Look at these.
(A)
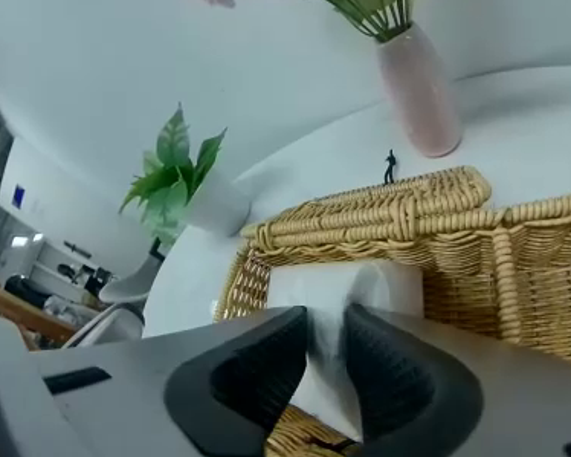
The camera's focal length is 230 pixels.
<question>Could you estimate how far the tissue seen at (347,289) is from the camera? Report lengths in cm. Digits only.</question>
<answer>10.8</answer>
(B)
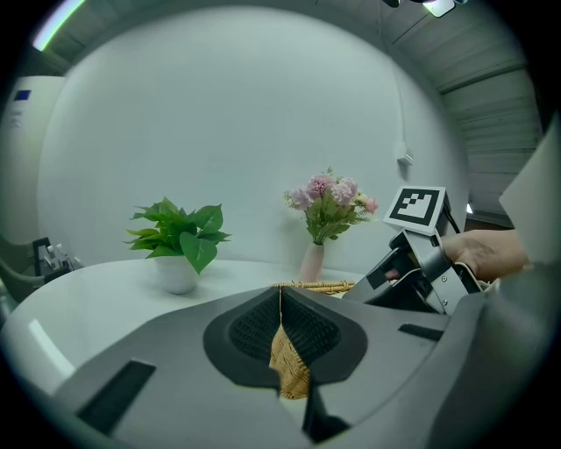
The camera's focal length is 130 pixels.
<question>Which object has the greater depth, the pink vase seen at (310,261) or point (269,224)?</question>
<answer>point (269,224)</answer>
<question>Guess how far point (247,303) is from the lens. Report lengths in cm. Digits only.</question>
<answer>7.6</answer>
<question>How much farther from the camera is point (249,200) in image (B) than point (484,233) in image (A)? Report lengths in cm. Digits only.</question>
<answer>33.5</answer>
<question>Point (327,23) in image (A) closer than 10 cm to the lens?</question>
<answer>Nope.</answer>
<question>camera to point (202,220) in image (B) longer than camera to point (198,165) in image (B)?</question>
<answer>Nope.</answer>
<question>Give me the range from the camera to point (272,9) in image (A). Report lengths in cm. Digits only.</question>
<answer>21.6</answer>
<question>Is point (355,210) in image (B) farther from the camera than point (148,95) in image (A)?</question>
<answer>Nope.</answer>
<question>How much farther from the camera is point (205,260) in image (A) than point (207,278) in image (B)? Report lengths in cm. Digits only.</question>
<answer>12.6</answer>
